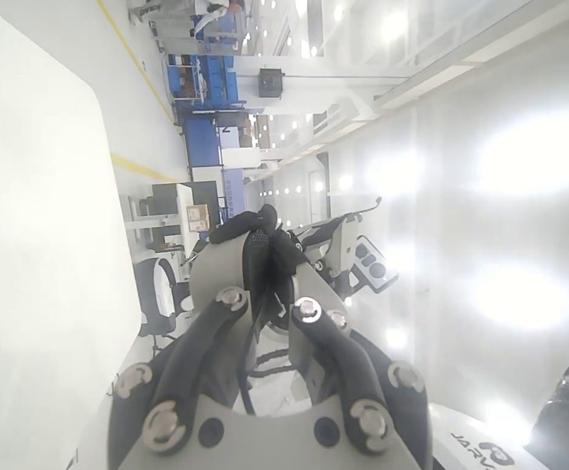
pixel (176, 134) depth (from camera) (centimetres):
558.1
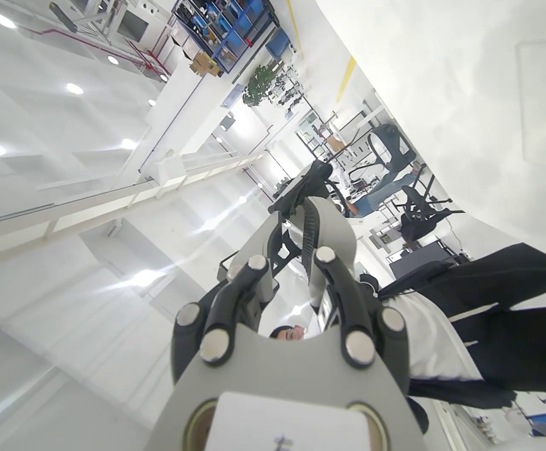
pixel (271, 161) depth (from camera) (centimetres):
771.8
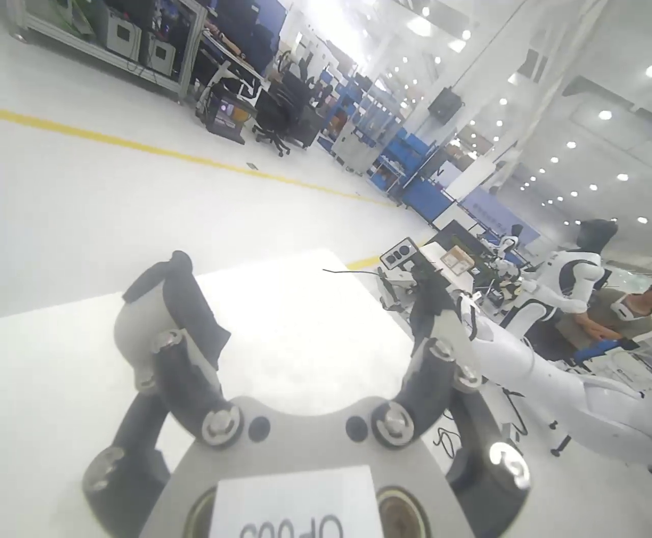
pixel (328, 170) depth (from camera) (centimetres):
453.6
